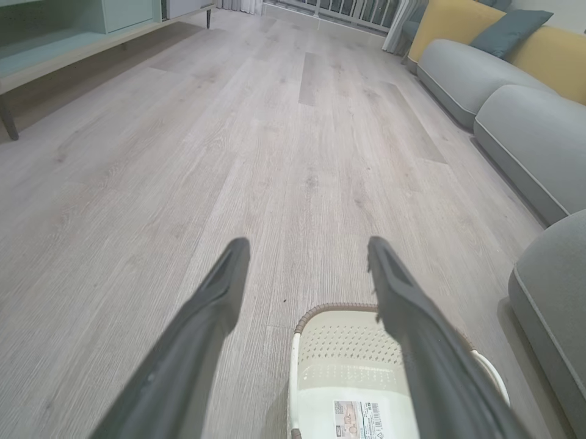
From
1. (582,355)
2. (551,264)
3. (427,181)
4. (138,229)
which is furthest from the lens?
(427,181)

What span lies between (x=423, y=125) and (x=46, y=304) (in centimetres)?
182.0

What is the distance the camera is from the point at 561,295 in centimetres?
55.1

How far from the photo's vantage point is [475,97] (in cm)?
167.7

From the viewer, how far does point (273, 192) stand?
92.8 centimetres

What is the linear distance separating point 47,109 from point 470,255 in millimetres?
1464

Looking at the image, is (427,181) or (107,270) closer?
(107,270)

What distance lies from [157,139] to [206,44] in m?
1.36

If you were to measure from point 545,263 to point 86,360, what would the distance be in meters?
0.90

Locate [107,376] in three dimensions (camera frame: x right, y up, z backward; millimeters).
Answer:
(-295, -250, -494)

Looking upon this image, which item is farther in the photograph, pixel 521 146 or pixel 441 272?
pixel 521 146

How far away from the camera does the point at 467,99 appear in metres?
1.73

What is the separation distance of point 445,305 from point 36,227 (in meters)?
0.96

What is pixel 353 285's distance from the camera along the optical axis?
71.7cm

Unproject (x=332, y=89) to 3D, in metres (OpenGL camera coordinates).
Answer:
(0.248, 0.832, -1.854)

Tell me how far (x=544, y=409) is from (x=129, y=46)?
2230mm

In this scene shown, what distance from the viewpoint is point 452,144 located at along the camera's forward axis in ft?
5.13

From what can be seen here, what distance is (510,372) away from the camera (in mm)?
608

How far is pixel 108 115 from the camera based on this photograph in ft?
3.52

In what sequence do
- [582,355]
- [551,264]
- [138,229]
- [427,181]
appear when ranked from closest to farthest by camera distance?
[582,355]
[551,264]
[138,229]
[427,181]

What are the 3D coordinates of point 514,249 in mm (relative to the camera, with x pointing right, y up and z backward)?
(750, -101, -946)

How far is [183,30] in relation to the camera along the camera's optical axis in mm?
2126
